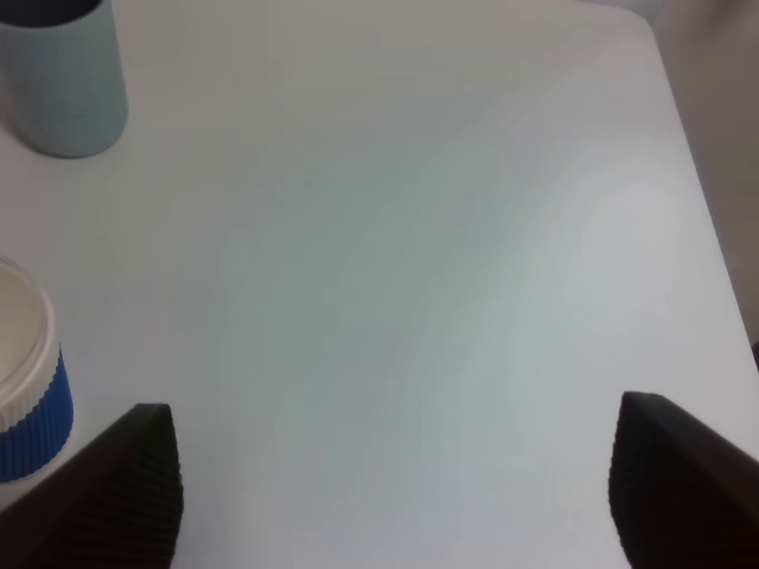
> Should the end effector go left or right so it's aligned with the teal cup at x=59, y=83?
Looks like left.
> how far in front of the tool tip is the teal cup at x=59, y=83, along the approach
The teal cup at x=59, y=83: 14.0 in.
